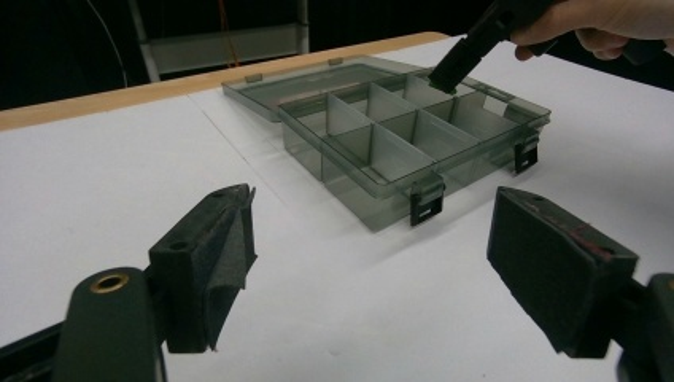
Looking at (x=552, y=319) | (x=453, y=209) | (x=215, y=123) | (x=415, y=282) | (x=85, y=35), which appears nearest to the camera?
(x=552, y=319)

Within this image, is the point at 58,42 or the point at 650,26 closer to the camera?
the point at 650,26

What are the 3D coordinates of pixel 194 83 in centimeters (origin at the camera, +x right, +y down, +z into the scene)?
(-18.8, -14.2, 45.1)

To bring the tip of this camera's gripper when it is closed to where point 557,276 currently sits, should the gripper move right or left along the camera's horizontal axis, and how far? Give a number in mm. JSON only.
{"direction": "right", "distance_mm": 38}

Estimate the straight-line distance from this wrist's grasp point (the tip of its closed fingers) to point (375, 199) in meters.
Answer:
0.096

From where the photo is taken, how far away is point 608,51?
0.252 meters

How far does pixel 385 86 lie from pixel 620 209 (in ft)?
0.721

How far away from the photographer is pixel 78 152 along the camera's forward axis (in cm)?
29.2

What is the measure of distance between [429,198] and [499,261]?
133 mm

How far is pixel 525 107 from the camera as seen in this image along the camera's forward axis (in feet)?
1.015

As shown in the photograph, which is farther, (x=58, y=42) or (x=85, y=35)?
(x=85, y=35)

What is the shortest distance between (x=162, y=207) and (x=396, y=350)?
0.595 feet

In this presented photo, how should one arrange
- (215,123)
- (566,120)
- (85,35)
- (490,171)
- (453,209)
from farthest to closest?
(85,35)
(566,120)
(215,123)
(490,171)
(453,209)

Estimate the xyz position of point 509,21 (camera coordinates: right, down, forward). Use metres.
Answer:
(0.116, -0.115, 0.232)

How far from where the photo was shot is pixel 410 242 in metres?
0.226

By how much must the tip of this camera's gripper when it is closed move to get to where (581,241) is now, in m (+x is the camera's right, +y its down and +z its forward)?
(0.040, 0.003, -0.044)

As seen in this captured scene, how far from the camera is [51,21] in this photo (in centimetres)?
122.2

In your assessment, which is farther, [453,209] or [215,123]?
[215,123]

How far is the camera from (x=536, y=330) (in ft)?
0.598

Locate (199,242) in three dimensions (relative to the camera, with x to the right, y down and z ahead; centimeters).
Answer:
(-2.7, 1.0, 6.6)

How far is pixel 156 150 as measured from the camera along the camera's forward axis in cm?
29.8

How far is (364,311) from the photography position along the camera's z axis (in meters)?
0.187

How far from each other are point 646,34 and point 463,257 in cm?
17.9

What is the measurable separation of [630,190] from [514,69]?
0.270 meters

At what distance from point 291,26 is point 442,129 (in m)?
1.697

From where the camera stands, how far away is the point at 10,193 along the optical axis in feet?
0.813

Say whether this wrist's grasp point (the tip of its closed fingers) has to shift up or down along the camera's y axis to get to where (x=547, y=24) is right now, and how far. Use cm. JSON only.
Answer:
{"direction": "up", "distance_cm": 11.7}
